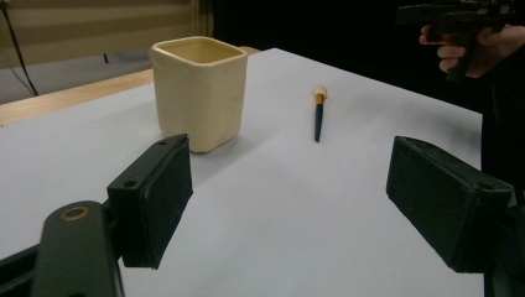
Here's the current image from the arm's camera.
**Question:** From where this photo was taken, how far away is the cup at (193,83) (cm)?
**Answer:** About 26.4 centimetres.

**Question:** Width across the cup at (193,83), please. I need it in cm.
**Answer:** Around 9.8 centimetres across.

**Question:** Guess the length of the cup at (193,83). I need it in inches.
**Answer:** It's 5.6 inches long.

